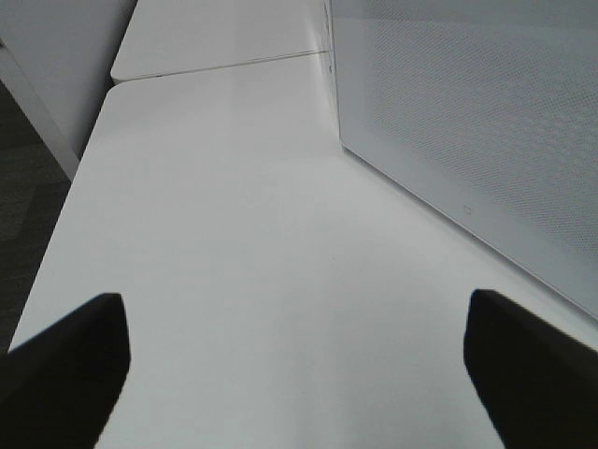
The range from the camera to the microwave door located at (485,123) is 331 mm.
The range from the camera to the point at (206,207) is 508 mm.
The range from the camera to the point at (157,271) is 458 mm.
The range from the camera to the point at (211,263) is 455 mm.
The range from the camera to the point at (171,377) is 383 mm.
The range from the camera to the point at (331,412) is 344 mm.
